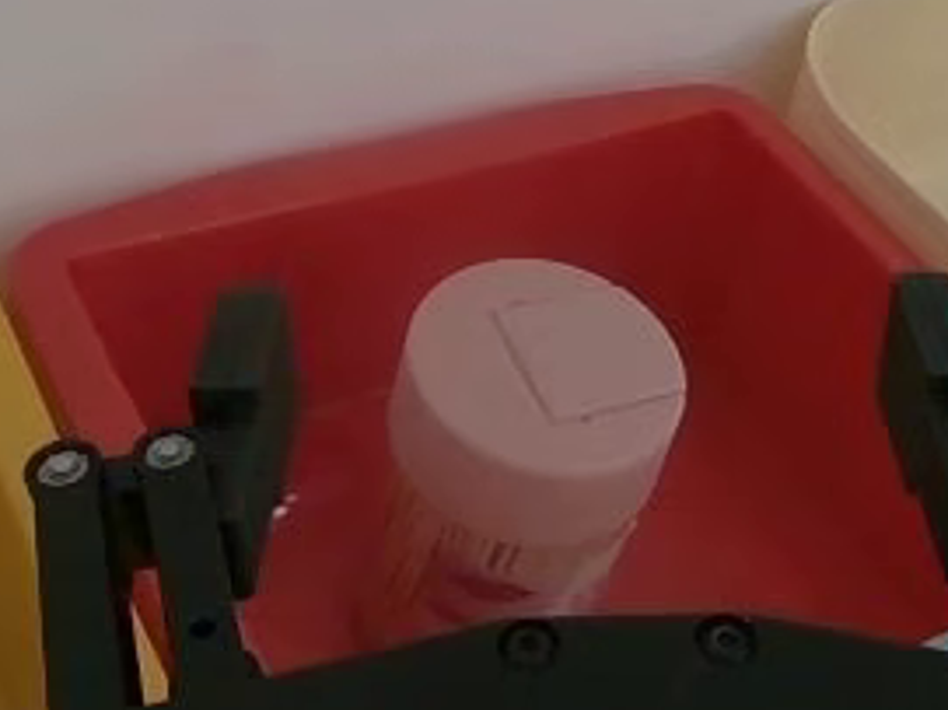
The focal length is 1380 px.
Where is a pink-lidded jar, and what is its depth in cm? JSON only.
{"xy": [540, 379], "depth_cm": 23.7}
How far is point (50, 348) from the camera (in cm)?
24.3
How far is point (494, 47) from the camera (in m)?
0.309
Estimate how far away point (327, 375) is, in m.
0.306
